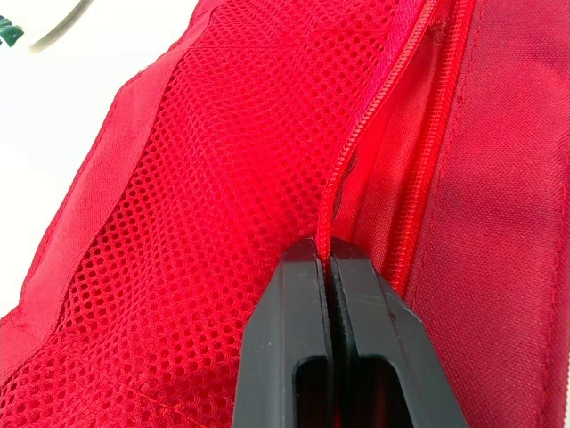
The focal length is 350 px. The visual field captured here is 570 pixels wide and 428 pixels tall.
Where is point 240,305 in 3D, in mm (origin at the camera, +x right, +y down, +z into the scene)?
(-13, 26, 99)

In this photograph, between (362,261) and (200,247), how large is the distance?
0.06 meters

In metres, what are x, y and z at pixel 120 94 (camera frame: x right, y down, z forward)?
(-0.076, -0.055, 0.159)

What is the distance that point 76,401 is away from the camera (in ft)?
0.34

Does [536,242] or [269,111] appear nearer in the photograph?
[536,242]

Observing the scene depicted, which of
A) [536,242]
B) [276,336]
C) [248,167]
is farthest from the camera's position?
[248,167]

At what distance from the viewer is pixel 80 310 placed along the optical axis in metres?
0.12

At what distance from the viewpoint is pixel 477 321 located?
0.09 m

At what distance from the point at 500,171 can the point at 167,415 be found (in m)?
0.11

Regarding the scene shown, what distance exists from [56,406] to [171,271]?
0.06m

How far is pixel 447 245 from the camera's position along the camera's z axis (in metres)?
0.09

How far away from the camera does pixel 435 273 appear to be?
0.09 m

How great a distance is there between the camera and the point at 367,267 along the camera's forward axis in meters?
0.07

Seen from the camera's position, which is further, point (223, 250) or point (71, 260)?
point (71, 260)

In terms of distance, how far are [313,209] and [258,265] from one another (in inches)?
0.91

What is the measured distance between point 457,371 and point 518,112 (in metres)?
0.07

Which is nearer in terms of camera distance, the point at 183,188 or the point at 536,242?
the point at 536,242

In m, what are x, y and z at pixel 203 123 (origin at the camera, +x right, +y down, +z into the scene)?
(-0.031, -0.034, 0.132)

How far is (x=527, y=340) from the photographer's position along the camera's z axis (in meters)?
0.08

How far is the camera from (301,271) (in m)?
0.07

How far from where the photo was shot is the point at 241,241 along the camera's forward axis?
0.10 metres

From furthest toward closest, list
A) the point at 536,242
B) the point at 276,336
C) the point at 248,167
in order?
the point at 248,167, the point at 536,242, the point at 276,336

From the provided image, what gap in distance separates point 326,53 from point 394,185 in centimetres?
5.2
